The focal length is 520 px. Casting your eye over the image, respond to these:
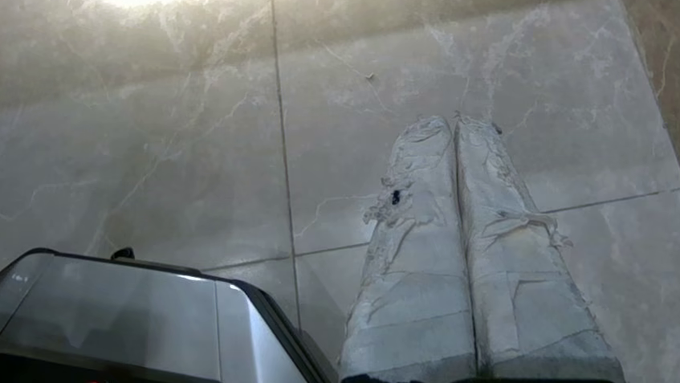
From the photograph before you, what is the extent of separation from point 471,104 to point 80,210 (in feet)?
2.043

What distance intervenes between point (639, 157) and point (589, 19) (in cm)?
24.0

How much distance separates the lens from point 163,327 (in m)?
0.517

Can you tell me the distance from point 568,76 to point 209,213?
0.583m

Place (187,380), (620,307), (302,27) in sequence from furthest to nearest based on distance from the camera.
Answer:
(302,27), (620,307), (187,380)

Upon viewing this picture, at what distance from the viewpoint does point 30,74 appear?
94.7 centimetres

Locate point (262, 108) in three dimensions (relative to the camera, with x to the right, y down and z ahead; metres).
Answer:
(-0.119, -0.131, 0.837)

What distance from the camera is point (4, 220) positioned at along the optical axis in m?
0.875

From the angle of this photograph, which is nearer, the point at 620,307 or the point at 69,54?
the point at 620,307

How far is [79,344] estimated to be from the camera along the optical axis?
531mm

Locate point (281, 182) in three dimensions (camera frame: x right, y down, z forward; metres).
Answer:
(-0.083, -0.013, 0.796)

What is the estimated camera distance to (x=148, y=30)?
3.033ft

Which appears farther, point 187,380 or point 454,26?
point 454,26

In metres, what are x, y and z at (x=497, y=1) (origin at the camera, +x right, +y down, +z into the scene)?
(0.259, -0.311, 0.805)

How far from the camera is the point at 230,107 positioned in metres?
0.850

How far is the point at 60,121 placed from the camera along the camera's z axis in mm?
907

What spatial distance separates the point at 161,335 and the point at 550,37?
0.674 m

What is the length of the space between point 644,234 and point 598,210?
68 mm

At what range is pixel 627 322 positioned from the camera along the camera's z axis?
2.088ft

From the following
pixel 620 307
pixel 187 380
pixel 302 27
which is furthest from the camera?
pixel 302 27

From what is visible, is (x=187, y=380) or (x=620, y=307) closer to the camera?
(x=187, y=380)

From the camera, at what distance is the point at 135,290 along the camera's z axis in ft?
1.739

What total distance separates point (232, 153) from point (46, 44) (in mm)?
418
